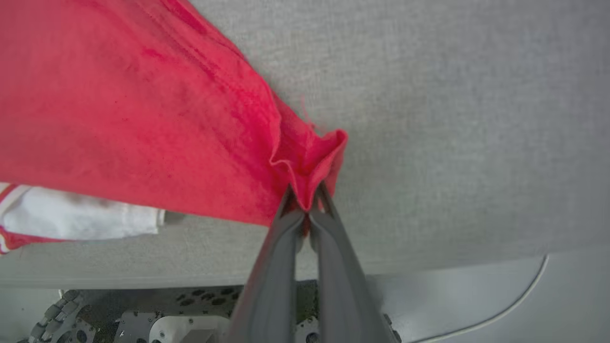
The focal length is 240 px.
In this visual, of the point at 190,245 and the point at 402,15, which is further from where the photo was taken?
the point at 190,245

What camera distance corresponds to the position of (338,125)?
137 millimetres

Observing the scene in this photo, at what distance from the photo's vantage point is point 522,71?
12.4 cm

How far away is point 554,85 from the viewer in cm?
12.3

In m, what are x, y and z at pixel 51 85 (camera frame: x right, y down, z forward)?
(-0.157, -0.052, 0.136)

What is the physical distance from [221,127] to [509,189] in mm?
170

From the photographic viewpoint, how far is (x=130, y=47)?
0.138 m

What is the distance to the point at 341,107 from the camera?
136 mm

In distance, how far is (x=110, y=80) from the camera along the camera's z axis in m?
0.141

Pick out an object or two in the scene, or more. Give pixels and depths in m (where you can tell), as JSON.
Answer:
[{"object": "thin cable", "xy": [509, 309]}, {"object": "garment", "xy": [143, 115], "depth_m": 0.143}]

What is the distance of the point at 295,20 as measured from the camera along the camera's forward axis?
13.6 centimetres

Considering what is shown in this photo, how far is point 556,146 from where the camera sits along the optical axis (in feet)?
0.407

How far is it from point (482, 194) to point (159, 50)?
0.679 feet

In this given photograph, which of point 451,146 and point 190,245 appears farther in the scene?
point 190,245

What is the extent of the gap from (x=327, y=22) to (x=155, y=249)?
0.605ft

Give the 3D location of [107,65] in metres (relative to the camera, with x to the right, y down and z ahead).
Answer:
(-0.122, -0.064, 0.140)

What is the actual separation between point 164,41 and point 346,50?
0.108 m
